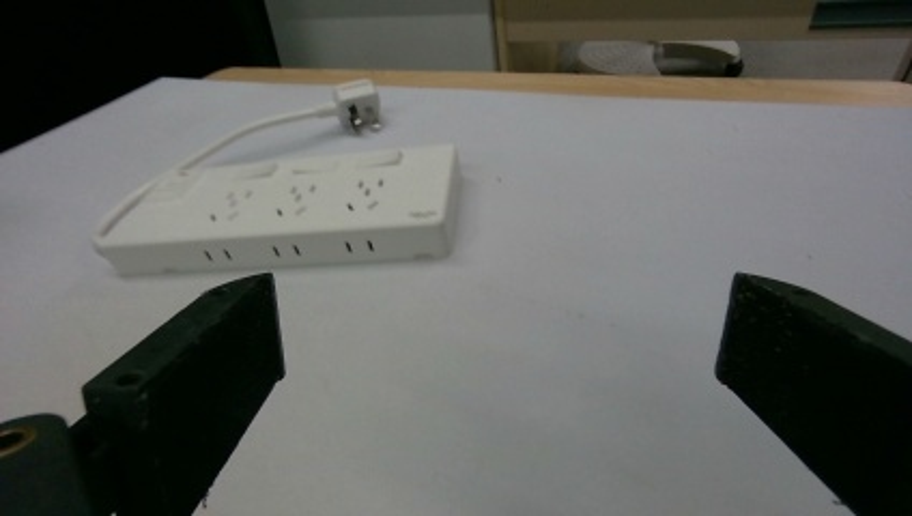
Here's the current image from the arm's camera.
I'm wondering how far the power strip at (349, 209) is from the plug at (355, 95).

6.2 inches

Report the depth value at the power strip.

10.4 inches

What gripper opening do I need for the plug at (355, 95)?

1.4 inches

